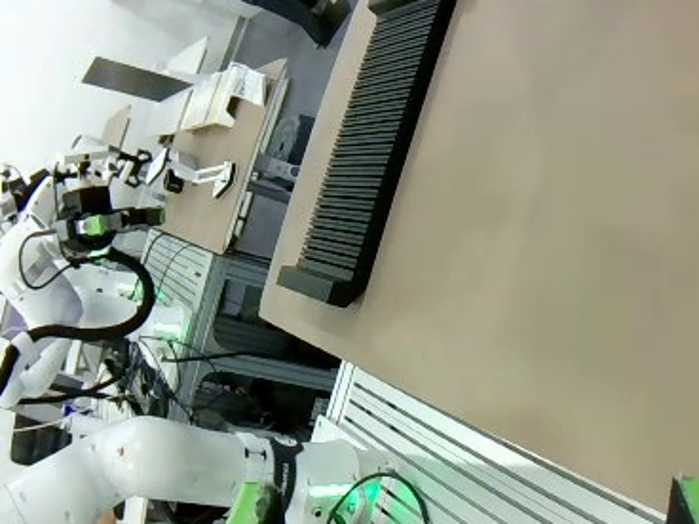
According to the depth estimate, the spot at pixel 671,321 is 0.478 m from the camera.
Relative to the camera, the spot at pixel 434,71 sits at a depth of 0.889 m.
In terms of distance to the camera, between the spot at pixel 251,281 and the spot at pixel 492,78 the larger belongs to the spot at pixel 251,281.
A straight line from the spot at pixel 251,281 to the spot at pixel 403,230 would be 1.292 m long.
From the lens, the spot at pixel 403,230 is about 0.841 m away.
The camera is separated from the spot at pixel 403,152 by 0.886 m.
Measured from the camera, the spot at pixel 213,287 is 2.016 m away.
